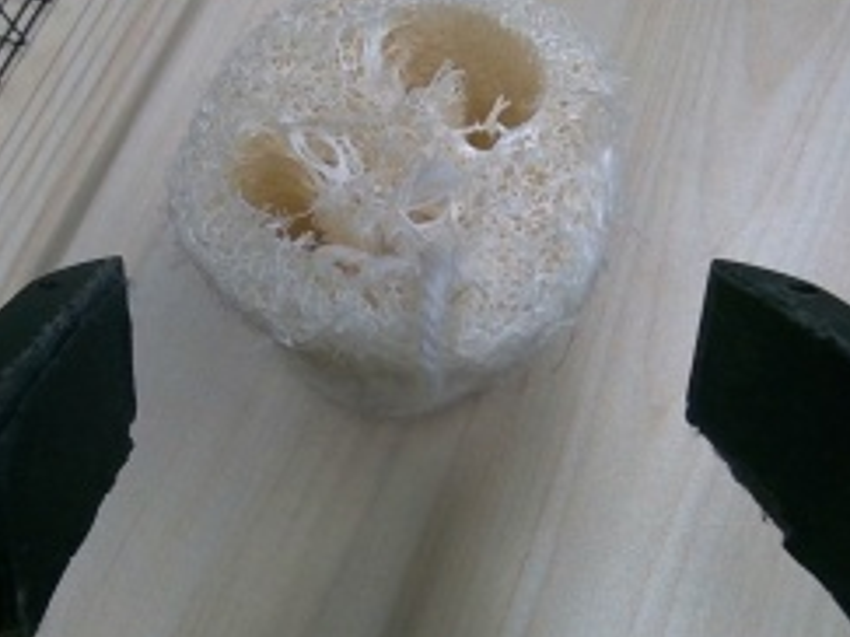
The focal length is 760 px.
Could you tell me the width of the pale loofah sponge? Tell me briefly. 6 centimeters
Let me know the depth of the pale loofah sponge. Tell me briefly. Around 10 centimeters.
